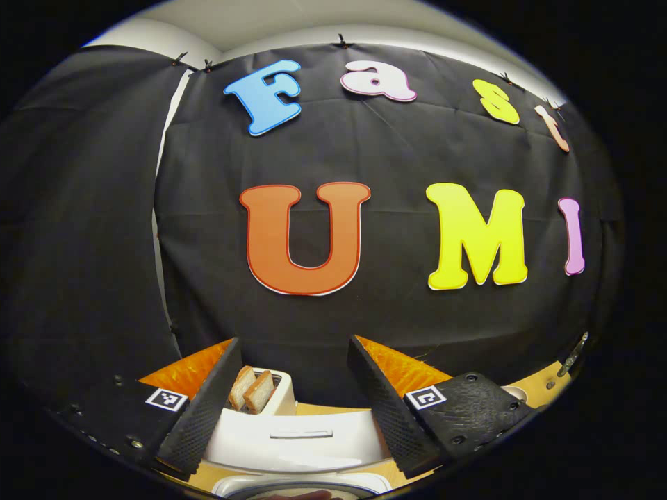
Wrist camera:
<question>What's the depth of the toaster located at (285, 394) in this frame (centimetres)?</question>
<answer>Somewhere near 34.2 centimetres.</answer>
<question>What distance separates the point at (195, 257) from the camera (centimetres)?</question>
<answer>About 51.4 centimetres.</answer>
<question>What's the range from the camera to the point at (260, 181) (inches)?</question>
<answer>I'd estimate 21.0 inches.</answer>
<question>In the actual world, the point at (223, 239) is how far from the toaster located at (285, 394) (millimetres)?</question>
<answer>roughly 452 millimetres</answer>
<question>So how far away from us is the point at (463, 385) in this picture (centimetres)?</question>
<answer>I'd estimate 6.9 centimetres.</answer>
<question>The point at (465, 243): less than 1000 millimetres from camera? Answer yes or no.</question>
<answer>Yes</answer>
